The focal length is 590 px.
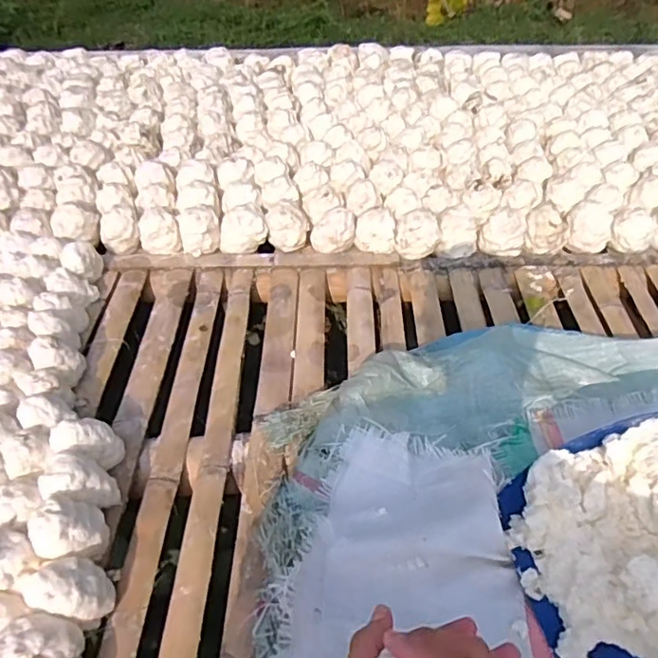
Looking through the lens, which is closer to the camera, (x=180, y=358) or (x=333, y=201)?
(x=180, y=358)

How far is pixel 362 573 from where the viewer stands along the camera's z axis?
65.9 cm

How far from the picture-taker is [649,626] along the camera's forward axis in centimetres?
61.3

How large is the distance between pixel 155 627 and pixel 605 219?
1.022m

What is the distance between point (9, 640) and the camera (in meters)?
0.557

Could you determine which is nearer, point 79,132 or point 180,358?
point 180,358

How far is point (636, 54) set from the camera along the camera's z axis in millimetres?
1683

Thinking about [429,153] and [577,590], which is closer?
[577,590]

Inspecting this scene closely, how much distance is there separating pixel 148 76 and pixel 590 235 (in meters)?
1.171

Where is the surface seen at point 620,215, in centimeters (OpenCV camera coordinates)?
(55.9, -21.7, 113.4)

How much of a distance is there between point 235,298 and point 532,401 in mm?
528

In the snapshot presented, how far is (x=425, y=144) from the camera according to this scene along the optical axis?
1298 millimetres

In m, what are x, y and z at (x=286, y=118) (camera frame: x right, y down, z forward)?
(-0.100, -0.500, 1.396)

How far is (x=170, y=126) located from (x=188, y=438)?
83.5 centimetres

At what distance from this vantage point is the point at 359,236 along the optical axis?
1127 mm

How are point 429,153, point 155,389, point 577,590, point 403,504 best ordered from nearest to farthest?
point 577,590 < point 403,504 < point 155,389 < point 429,153

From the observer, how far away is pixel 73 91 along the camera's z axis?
1.475 m

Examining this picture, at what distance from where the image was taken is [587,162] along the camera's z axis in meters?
1.246

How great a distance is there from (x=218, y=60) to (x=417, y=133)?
0.683 m

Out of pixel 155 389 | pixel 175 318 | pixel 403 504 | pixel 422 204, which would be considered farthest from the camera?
pixel 422 204

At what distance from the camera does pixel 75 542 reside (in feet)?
2.081

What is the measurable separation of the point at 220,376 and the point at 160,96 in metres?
0.891

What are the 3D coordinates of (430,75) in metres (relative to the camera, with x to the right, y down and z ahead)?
(0.273, -0.680, 1.580)
